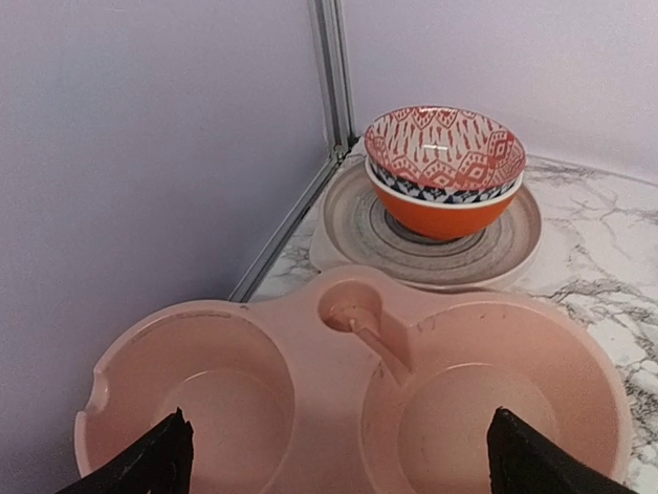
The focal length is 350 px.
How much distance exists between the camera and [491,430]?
8.8cm

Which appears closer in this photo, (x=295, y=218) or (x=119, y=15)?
(x=119, y=15)

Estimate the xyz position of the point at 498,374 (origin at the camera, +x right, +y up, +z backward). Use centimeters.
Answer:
(9.6, -7.2, -17.6)

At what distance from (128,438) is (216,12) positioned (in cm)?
31.1

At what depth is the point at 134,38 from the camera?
17.5cm

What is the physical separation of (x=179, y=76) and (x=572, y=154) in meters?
0.444

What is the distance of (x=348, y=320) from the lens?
18.6 cm

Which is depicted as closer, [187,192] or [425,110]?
[187,192]

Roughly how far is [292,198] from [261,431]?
27.6cm

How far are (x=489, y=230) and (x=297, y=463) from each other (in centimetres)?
22.2

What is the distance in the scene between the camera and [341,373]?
6.11 inches

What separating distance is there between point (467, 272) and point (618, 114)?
1.027ft

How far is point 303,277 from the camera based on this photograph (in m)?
0.273

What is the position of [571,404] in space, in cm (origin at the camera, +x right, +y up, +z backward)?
(12.6, -8.2, -14.2)

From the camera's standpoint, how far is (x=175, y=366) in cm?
20.4

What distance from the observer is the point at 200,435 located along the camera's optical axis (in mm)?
184

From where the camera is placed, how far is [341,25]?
38.1cm

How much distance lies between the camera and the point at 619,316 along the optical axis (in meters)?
0.197

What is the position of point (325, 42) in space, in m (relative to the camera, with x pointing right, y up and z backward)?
(-0.005, 0.252, -0.387)

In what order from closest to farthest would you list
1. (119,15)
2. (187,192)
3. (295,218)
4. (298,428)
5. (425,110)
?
(298,428) < (119,15) < (187,192) < (425,110) < (295,218)

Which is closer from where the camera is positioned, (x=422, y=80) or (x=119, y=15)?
(x=119, y=15)

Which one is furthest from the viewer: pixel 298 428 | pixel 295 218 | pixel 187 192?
pixel 295 218

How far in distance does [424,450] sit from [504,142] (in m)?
0.222
